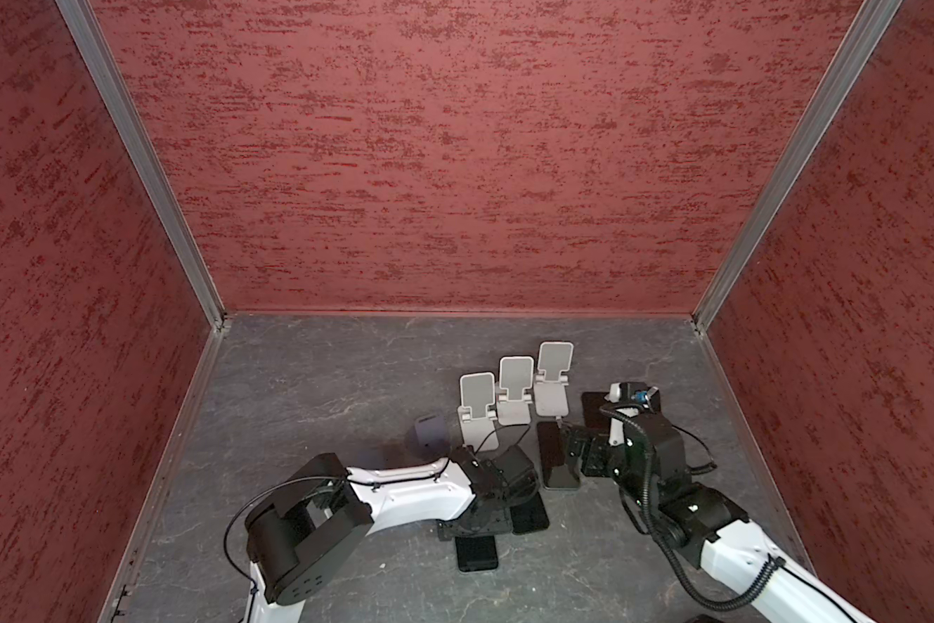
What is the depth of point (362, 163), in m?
0.95
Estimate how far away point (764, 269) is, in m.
1.05
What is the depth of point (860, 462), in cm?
81.0
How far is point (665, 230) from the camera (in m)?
1.08
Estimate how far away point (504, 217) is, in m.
1.05
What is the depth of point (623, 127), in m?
0.90
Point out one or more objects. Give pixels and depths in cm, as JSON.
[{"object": "black phone on left stand", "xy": [547, 458], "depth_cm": 98.0}, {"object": "black phone tilted back", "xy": [538, 517], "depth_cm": 90.4}, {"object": "grey round-base phone stand", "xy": [430, 432], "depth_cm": 95.5}]
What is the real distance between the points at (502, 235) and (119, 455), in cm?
84.5
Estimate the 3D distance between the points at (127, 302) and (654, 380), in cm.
107.0
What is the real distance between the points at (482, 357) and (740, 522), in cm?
66.7
